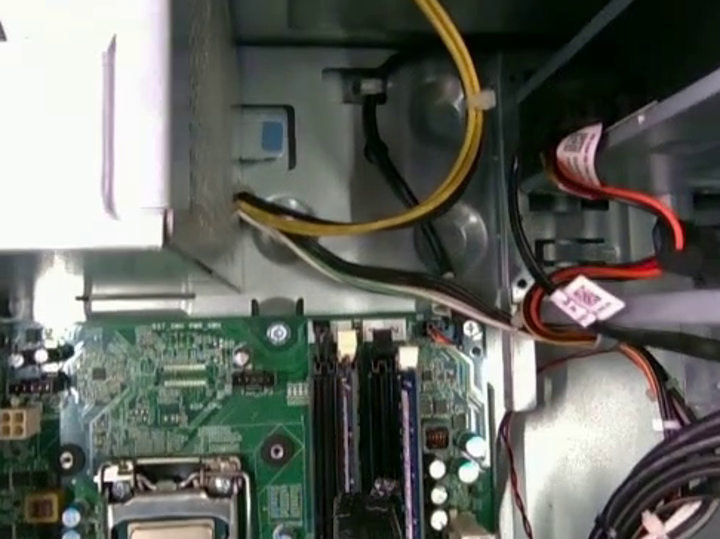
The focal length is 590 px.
camera-nearest of the CPU socket seen at (171, 523) and the surface at (636, 107) ... The surface at (636, 107)
est. distance the CPU socket seen at (171, 523) to the surface at (251, 384) ... 5.6cm
the surface at (251, 384) z-depth ... 21.0cm
farther item, the surface at (94, 222) vs the surface at (458, 92) ... The surface at (458, 92)
dist the surface at (257, 520) to the surface at (433, 240) ... 12.5cm
